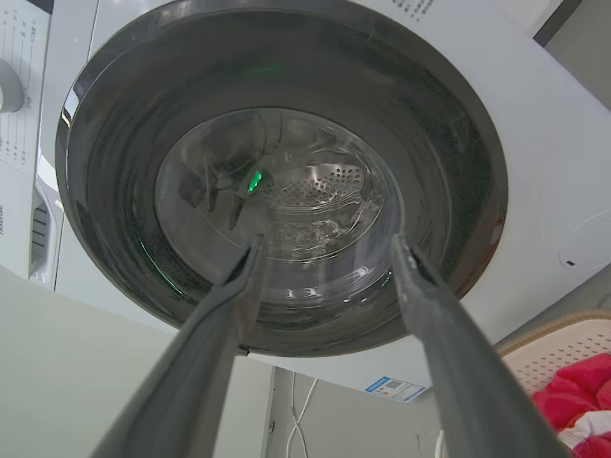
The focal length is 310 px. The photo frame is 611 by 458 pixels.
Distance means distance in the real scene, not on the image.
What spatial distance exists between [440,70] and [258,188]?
0.841 ft

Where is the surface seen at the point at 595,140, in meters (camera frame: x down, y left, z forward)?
(-0.099, -0.321, 0.318)

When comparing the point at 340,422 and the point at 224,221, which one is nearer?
the point at 224,221

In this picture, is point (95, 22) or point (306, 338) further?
point (306, 338)

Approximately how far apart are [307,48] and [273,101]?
59 millimetres

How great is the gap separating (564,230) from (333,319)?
0.344 metres

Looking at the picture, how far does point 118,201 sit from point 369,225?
1.014 feet

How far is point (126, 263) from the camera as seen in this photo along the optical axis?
1.369 feet

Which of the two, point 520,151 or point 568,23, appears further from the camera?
point 568,23

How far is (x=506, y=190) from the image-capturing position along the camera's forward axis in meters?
0.296

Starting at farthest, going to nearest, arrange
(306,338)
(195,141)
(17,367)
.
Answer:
(17,367) → (306,338) → (195,141)

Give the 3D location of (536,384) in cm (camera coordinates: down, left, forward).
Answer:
(23.1, -34.1, 43.4)

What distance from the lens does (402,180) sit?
0.337 meters

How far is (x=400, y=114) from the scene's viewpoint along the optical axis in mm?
274

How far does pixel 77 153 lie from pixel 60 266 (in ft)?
0.835

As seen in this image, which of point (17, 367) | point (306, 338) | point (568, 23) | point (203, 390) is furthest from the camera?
point (17, 367)

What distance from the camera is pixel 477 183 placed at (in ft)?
0.992

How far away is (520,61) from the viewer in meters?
0.274

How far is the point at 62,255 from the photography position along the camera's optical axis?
0.478 m

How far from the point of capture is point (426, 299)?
0.078 meters

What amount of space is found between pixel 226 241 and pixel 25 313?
3.622 feet

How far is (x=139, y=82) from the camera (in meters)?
0.278

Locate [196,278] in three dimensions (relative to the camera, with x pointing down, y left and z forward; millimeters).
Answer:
(70, 154, 455)
